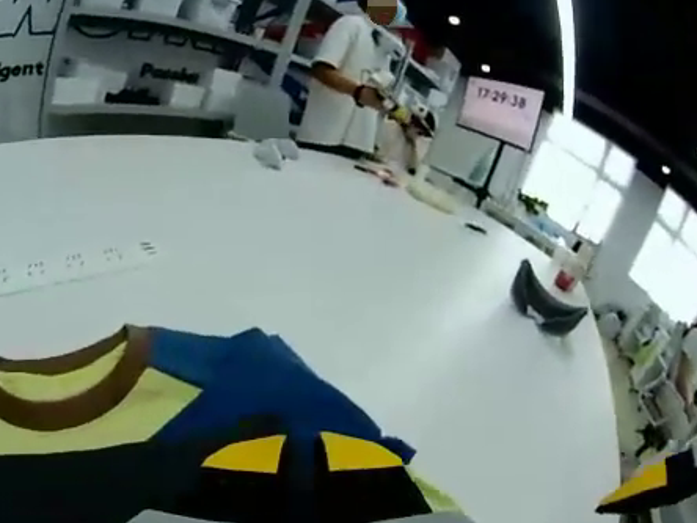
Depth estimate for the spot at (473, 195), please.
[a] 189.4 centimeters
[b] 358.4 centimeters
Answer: [a]
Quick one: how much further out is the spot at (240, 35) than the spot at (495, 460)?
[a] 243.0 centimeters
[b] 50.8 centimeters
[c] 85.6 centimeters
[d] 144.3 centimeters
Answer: [d]
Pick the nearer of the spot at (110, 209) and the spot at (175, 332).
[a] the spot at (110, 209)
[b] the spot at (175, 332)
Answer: [b]
